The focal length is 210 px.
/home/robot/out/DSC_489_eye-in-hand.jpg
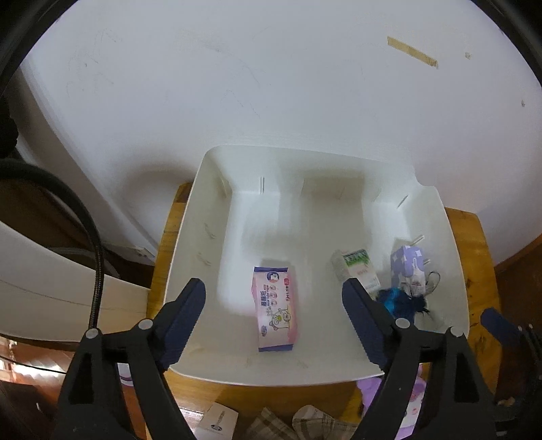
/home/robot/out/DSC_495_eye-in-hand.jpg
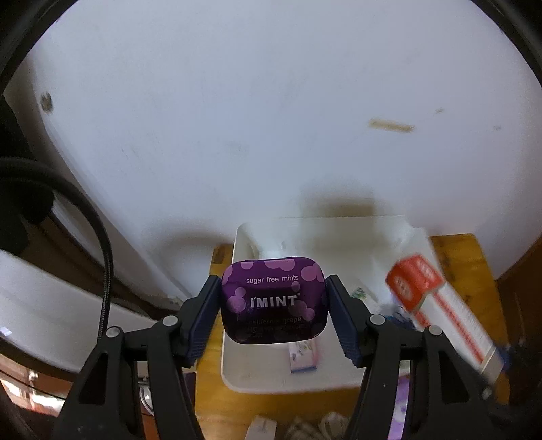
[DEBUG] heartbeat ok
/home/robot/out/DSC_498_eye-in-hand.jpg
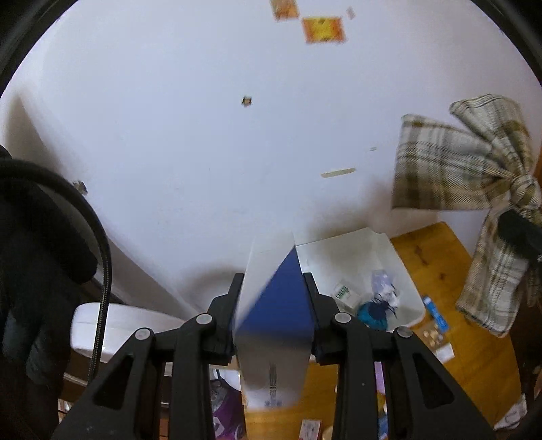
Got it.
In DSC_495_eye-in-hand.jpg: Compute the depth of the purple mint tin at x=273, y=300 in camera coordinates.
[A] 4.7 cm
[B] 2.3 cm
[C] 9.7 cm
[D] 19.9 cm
[C] 9.7 cm
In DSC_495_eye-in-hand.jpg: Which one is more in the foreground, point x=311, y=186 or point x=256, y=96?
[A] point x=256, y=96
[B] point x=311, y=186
[A] point x=256, y=96
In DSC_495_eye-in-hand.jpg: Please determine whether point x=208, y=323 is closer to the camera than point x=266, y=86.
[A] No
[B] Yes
[B] Yes
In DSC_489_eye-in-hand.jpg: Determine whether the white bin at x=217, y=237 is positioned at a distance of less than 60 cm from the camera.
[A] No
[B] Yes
[B] Yes
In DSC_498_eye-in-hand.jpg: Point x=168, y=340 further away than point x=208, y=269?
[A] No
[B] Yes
[A] No
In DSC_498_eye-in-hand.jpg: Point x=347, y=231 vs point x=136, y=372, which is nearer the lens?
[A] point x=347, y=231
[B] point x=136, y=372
[B] point x=136, y=372
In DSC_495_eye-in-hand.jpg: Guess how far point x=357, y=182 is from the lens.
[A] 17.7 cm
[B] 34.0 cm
[B] 34.0 cm
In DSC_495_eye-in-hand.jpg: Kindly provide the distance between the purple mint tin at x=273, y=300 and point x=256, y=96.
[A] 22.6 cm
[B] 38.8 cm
[A] 22.6 cm
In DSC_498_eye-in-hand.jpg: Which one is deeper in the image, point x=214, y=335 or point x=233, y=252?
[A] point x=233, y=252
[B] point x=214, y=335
[A] point x=233, y=252
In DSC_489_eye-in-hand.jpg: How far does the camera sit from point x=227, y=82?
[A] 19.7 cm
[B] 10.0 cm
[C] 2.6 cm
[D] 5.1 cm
[A] 19.7 cm
